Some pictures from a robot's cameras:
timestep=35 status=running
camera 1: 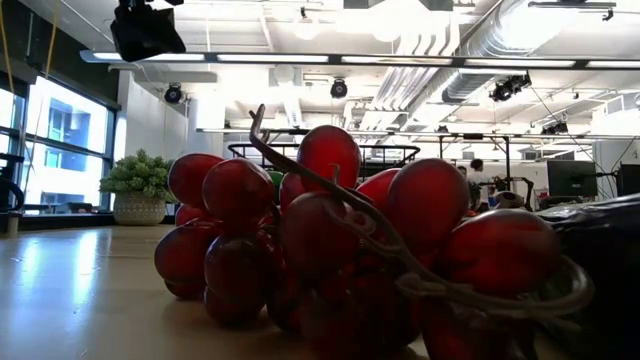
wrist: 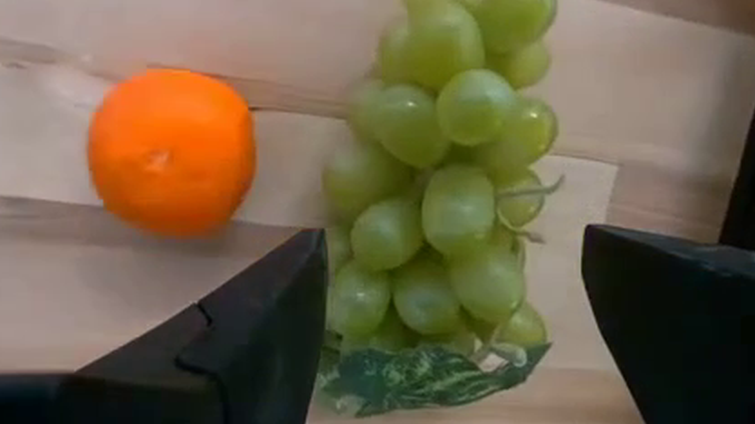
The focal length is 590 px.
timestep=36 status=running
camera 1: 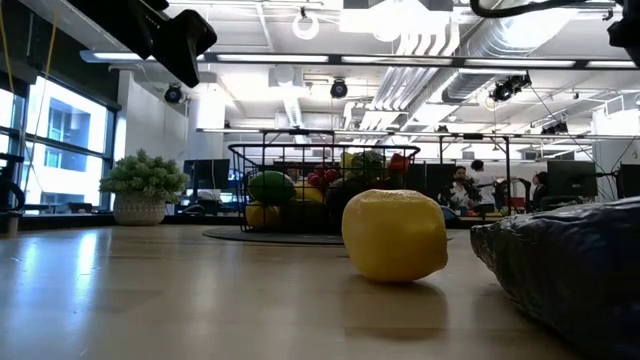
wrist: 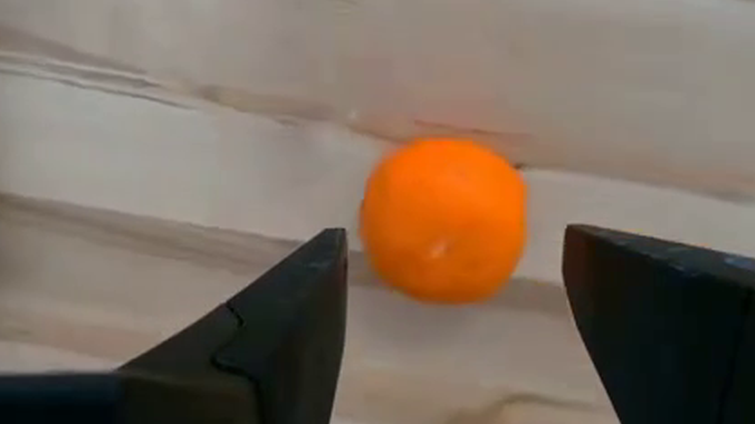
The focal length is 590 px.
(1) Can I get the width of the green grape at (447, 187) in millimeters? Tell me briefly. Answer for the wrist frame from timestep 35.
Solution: It measures about 18 millimetres.
